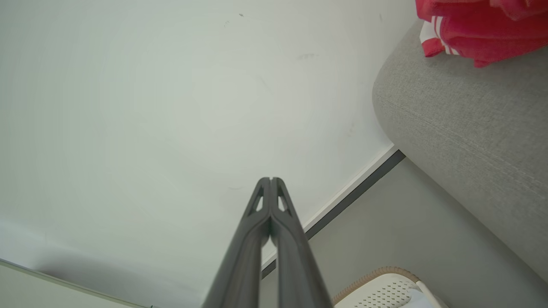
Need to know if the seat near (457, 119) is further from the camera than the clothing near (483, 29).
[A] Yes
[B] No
[A] Yes
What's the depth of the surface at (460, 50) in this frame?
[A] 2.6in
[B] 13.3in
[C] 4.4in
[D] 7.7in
[D] 7.7in
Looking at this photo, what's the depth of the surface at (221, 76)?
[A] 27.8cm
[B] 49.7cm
[B] 49.7cm
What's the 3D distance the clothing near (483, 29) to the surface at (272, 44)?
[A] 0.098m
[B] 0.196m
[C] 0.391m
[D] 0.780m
[C] 0.391m
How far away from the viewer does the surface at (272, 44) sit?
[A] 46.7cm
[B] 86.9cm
[A] 46.7cm
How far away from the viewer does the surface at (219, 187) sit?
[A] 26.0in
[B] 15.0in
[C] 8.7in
[A] 26.0in
